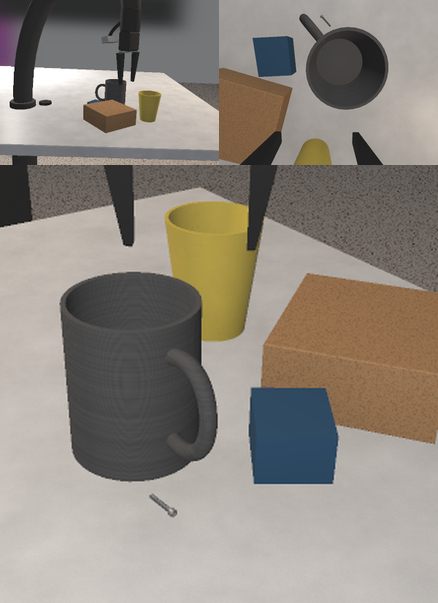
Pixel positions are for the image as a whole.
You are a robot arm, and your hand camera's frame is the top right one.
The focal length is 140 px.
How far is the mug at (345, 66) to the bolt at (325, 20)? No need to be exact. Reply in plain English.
Measured point to point, the mug at (345, 66) and the bolt at (325, 20) are 76 millimeters apart.
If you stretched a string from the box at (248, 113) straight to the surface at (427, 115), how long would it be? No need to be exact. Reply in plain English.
From the box at (248, 113) to the surface at (427, 115) it is 291 millimeters.
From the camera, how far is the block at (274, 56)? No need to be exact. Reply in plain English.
The block at (274, 56) sits 199 millimeters from the camera.
